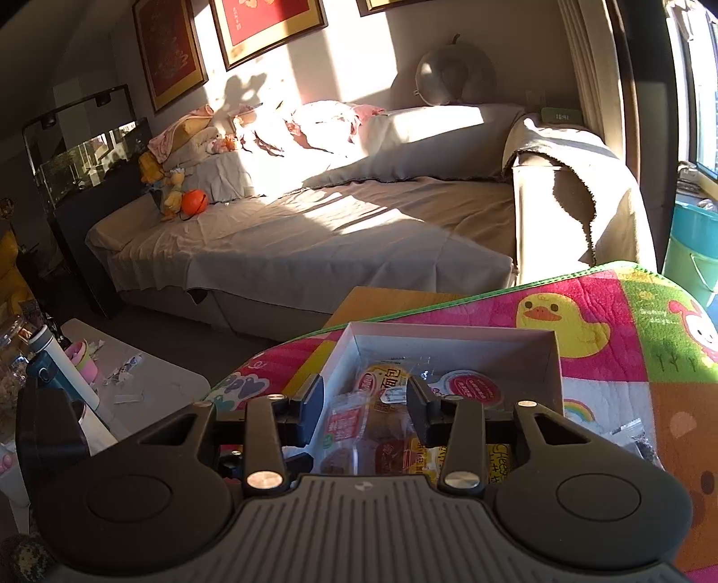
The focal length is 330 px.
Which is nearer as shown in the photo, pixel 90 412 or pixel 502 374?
pixel 502 374

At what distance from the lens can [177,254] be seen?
1205mm

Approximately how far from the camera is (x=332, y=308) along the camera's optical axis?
0.925m

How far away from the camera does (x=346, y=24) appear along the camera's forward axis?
113.7 centimetres

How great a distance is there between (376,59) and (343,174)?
576 millimetres

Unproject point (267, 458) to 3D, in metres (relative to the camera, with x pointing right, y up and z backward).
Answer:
(-0.020, -0.033, -0.063)

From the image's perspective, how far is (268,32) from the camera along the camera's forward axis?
1.262 meters

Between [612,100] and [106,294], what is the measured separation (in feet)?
9.230

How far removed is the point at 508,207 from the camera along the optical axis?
2.762 feet

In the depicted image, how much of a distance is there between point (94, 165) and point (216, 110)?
112.5 cm

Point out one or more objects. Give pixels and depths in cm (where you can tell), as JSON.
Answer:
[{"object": "small dark sachet", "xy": [637, 437]}, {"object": "biscuit packet", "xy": [346, 424], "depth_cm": 26.4}, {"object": "sofa", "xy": [359, 224], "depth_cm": 90.6}, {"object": "mat", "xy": [628, 341], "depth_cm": 29.0}, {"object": "box", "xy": [449, 341], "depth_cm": 30.0}]

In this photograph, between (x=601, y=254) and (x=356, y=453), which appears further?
(x=601, y=254)

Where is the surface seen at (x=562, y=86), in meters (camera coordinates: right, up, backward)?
(0.765, 0.832, -0.915)

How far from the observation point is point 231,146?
157.1 centimetres

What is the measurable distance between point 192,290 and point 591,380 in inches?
49.35

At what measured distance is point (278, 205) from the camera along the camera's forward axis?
1300 mm

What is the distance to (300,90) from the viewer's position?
1.433m
